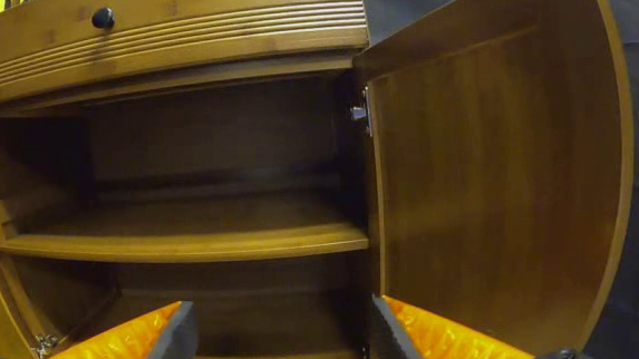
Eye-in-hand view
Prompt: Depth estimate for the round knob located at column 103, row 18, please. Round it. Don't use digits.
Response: thirty centimetres

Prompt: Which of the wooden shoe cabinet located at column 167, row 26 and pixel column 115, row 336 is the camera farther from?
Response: the wooden shoe cabinet located at column 167, row 26

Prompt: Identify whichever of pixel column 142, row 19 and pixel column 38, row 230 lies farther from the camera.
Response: pixel column 38, row 230

